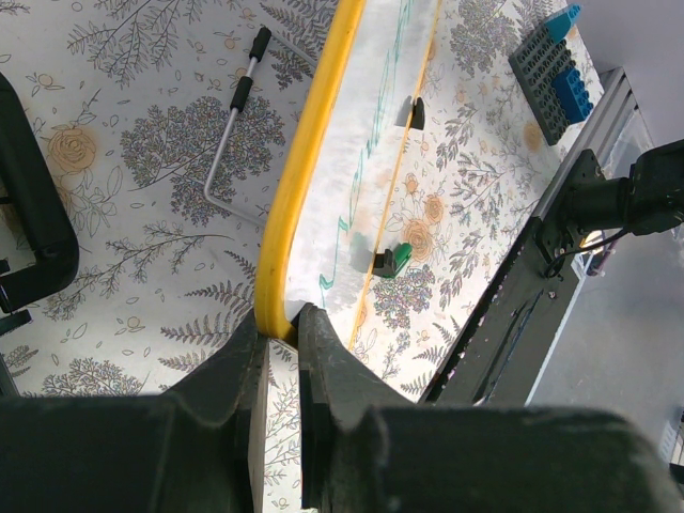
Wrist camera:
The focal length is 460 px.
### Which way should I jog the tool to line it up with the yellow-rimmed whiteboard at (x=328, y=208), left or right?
Right

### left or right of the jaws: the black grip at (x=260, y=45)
Left

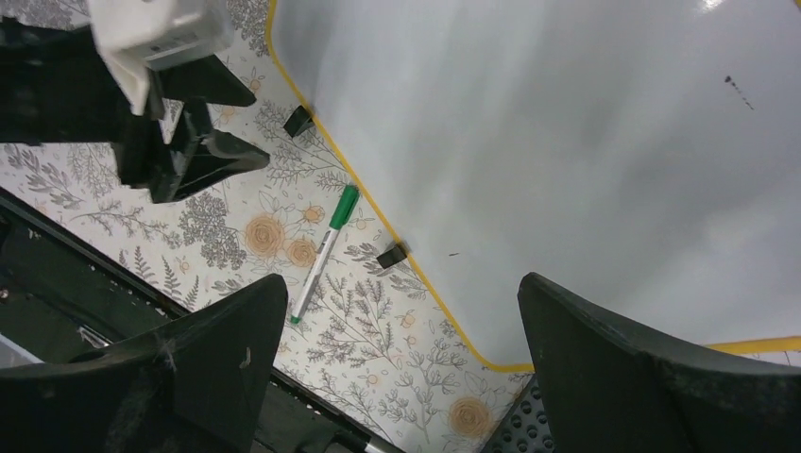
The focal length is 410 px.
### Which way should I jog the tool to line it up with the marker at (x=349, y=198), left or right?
Left

